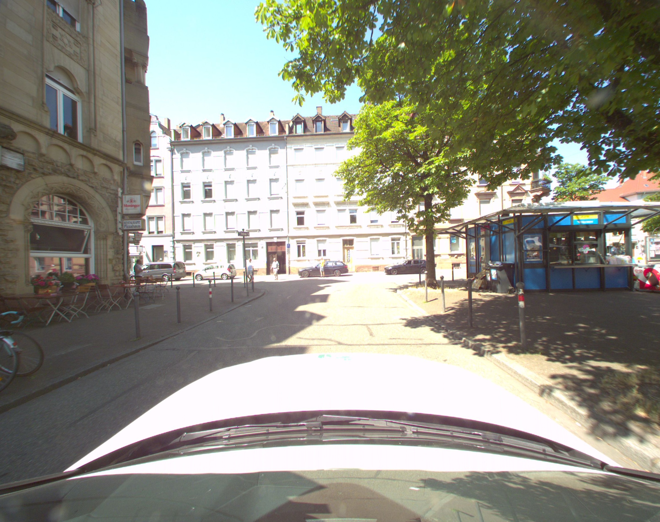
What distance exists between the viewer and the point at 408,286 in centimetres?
1209

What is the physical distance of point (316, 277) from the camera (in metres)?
23.2

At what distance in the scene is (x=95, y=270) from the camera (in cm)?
862

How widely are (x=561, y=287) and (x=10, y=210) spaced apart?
53.6ft

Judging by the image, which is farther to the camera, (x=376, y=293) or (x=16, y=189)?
(x=376, y=293)

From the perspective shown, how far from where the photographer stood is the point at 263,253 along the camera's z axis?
92.8ft

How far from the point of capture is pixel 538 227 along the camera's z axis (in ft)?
28.0

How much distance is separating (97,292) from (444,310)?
11199mm

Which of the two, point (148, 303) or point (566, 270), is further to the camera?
point (148, 303)

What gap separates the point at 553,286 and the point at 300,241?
23.0 meters

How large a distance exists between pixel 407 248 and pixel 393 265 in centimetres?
551

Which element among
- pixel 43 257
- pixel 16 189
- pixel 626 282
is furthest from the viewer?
pixel 626 282

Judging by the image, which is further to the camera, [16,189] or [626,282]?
[626,282]

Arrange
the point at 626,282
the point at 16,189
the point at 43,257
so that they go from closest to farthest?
the point at 16,189, the point at 43,257, the point at 626,282

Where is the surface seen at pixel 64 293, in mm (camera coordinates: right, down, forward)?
(-8096, 992, 7395)

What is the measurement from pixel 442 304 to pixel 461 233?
6.99 meters

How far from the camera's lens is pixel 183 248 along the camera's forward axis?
94.5ft

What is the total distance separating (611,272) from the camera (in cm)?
841

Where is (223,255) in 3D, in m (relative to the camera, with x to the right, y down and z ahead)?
(-12.80, -0.51, 28.34)

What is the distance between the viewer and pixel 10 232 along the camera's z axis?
6.26m

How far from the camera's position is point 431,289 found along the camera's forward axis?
9.95 metres

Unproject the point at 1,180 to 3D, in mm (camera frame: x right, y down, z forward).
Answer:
(-8271, -1927, 6141)

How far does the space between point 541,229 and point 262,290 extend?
12.4 m
